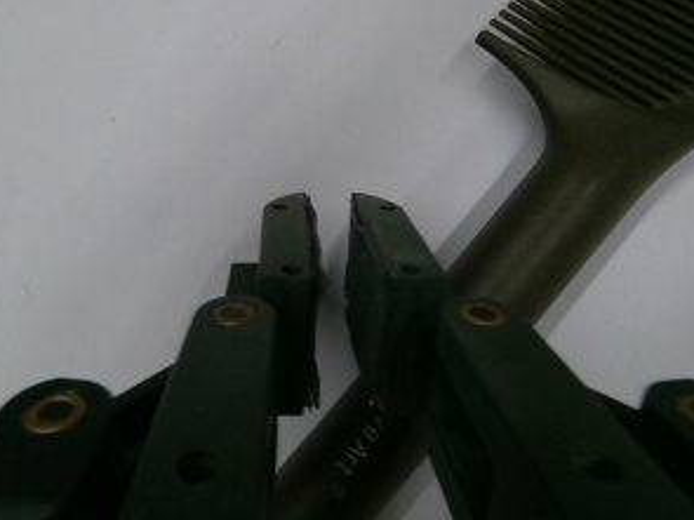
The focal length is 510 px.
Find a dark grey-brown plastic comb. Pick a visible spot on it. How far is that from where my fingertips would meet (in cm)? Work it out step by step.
Where the fingertips would meet: pixel (339, 247), depth ≈ 11.2 cm
Dark grey-brown plastic comb: pixel (641, 43), depth ≈ 10.2 cm
Forward = object depth - fingertip depth = 10.2 - 11.2 = -1.0 cm
Right of the fingertips ≈ 6.0 cm
Down from the fingertips ≈ -4.1 cm
Total distance = sqrt(forward^2 + right^2 + down^2) = sqrt((-1.0)^2 + 6.0^2 + (-4.1)^2) = 7.3 cm
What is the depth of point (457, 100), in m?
0.115
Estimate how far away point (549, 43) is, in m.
0.107
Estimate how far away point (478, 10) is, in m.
0.118
